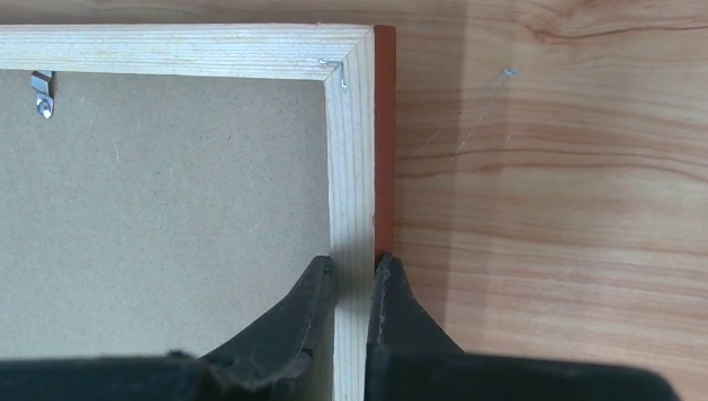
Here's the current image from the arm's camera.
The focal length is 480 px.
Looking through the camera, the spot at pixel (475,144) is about 6.1 inches away.
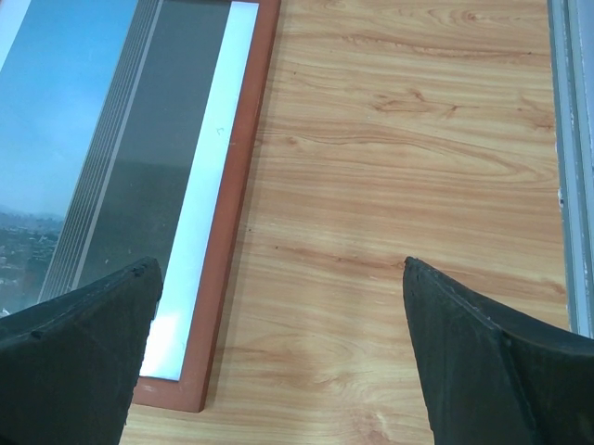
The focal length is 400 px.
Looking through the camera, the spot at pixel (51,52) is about 16.6 inches away.
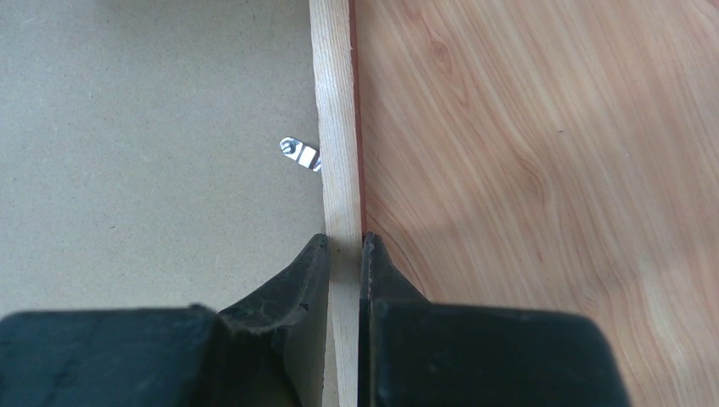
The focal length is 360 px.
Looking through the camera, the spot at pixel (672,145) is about 5.3 inches away.
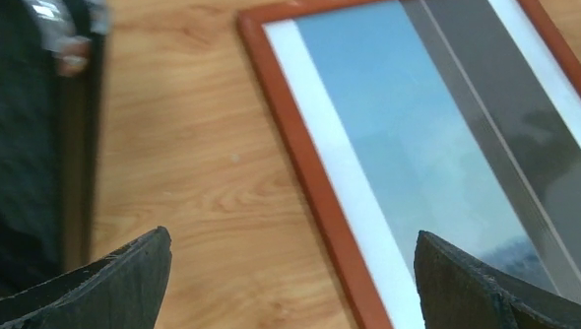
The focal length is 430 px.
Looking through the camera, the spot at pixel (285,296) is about 13.0 inches away.
